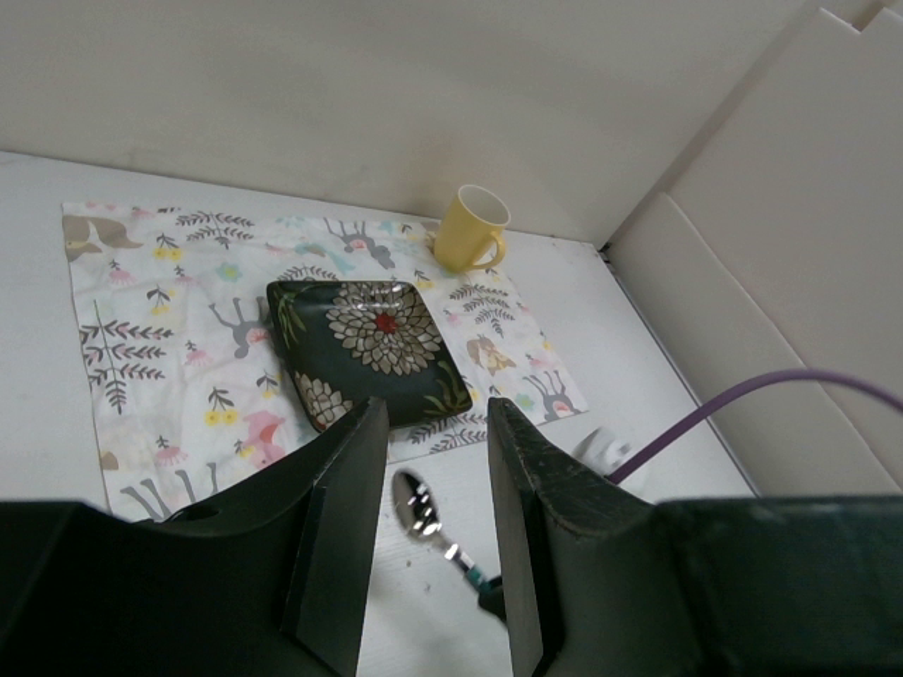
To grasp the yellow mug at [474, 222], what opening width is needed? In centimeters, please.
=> roughly 8.6 cm
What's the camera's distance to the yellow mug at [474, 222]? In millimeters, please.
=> I'd estimate 715 mm.
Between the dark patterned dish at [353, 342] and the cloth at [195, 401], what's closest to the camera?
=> The cloth, I think.
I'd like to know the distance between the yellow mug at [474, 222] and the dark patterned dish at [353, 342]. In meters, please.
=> approx 0.234 m
